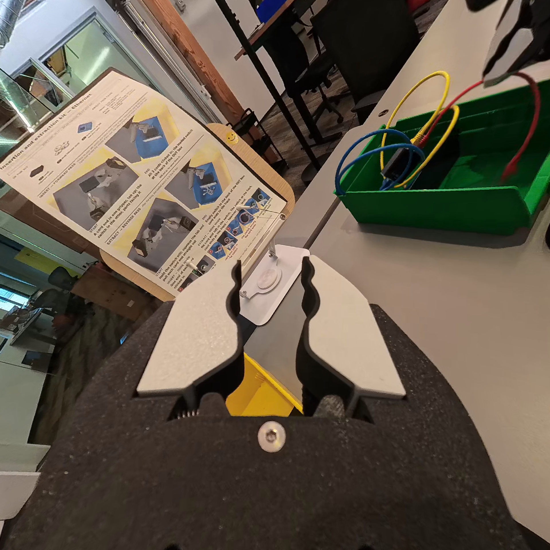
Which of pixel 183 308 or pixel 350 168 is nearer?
pixel 183 308

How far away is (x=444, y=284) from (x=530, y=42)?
299mm

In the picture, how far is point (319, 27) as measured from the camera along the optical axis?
42.98 inches

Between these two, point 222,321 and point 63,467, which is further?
point 222,321

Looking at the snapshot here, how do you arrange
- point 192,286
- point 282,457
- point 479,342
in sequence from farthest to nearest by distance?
point 479,342 > point 192,286 > point 282,457

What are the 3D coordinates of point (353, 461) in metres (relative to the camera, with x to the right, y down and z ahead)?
(0.016, 0.037, 0.046)

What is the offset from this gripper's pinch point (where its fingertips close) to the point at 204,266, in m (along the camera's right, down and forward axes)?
(-0.131, -0.007, 0.290)

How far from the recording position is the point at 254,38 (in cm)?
196.8

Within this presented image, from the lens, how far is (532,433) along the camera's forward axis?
229 mm

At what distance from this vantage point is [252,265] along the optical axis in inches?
17.55

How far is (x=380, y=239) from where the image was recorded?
47.3 cm

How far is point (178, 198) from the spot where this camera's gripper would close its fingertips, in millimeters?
349

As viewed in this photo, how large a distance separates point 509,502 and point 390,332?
29.4 cm

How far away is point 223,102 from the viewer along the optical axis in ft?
8.554

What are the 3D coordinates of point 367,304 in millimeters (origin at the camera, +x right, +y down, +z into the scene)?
(37, 12, 93)

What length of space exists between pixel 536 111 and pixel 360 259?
324mm

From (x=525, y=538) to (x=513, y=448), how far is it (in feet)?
0.217

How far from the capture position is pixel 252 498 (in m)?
0.041

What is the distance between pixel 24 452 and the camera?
2330 mm

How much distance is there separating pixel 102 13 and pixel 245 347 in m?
4.522

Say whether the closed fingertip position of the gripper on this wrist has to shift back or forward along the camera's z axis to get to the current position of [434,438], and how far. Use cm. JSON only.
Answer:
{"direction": "back", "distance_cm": 9.1}

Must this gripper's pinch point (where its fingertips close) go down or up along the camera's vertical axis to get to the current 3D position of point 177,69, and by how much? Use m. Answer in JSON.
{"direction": "up", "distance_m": 3.305}

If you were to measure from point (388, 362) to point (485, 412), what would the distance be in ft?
0.982

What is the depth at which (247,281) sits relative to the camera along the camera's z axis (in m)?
0.655

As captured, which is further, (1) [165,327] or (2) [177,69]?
(2) [177,69]

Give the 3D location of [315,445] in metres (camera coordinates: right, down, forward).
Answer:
(0.009, 0.035, 0.048)

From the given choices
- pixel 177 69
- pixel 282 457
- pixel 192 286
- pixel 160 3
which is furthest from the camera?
pixel 177 69
